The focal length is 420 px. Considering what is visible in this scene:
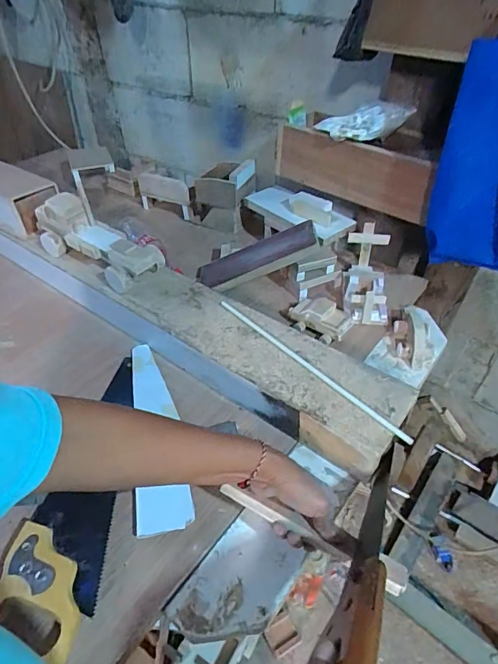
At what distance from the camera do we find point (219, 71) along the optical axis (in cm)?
106.2

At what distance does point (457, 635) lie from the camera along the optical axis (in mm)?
1018

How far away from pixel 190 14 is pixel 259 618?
1252 mm

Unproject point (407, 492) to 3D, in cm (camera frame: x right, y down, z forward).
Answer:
(47.9, 48.5, 128.0)

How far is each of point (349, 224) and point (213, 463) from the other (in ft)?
1.926

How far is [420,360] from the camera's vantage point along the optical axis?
2.111 ft

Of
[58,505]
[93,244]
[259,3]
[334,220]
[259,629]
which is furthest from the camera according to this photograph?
[259,3]

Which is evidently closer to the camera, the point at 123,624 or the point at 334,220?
the point at 123,624

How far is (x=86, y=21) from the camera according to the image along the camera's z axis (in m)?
1.250

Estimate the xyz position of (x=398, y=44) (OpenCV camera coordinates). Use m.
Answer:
(0.238, -0.458, 0.676)

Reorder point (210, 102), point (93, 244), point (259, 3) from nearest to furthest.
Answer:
point (93, 244)
point (259, 3)
point (210, 102)

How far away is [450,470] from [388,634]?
49.2cm

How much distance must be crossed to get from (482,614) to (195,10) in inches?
65.69

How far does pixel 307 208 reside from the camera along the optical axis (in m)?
0.859

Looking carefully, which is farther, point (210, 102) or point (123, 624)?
point (210, 102)

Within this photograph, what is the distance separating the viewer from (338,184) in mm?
797

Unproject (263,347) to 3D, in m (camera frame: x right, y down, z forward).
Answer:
(0.020, 0.022, 0.595)

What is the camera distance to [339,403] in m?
0.524

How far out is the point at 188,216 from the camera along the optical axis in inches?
39.74

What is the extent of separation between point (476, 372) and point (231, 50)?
102.3 cm

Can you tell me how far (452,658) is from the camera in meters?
1.002

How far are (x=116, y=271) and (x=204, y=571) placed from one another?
0.454m

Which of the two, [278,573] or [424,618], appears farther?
[424,618]
